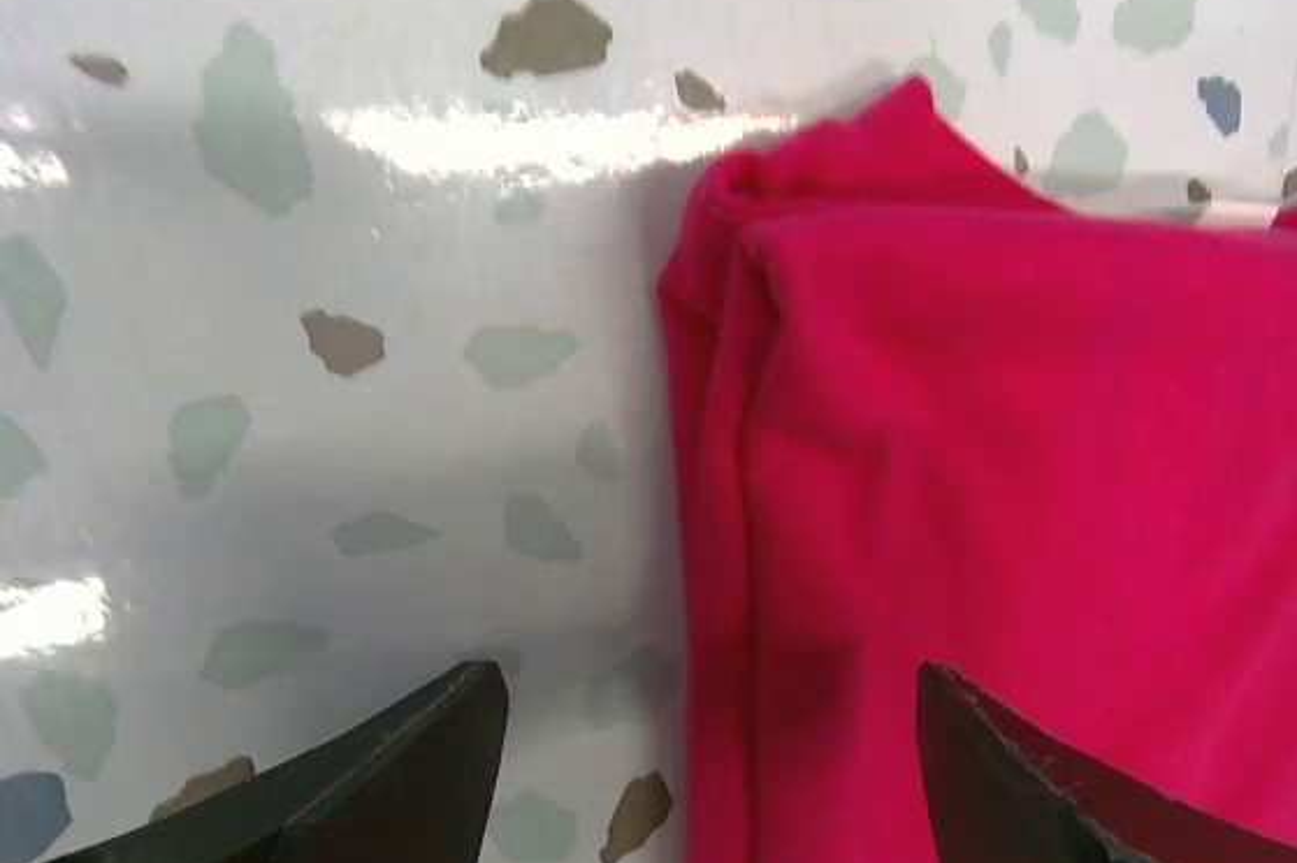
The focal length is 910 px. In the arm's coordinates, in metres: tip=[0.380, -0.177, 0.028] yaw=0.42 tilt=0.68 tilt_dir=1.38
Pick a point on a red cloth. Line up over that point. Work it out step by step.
Red cloth: pixel (1138, 474)
Where the gripper would land: (680, 649)
Error right in the picture ~ 0.094 m
Error up in the picture ~ 0.024 m
Picture right, in the arm's axes = (cos(yaw), sin(yaw)) = (cos(0.42), sin(0.42)) = (0.913, 0.408)
Picture up, in the arm's axes = (-sin(yaw), cos(yaw)) = (-0.408, 0.913)
Move = error right * picture right + error up * picture up = 0.094 * (0.913, 0.408) + 0.024 * (-0.408, 0.913) = (0.076, 0.060) m
New position = tip + move = (0.380, -0.177) + (0.076, 0.060) = (0.456, -0.117) m
Distance to move = sqrt(0.076**2 + 0.060**2) = 0.097 m
Already lined up (within 0.02 m)? 0.097 >= 0.02, so no
